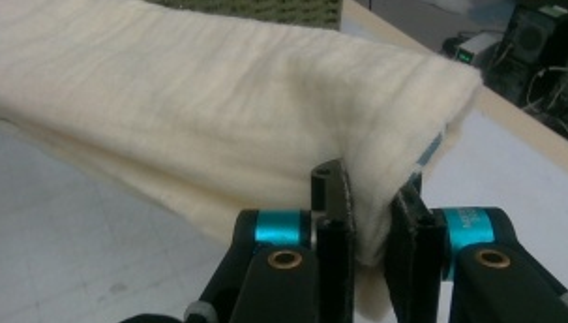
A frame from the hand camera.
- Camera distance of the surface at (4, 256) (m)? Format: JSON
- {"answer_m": 0.251}
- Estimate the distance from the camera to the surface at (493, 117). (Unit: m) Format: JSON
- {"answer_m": 0.380}
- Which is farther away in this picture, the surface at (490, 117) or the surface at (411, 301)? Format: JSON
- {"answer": "surface at (490, 117)"}
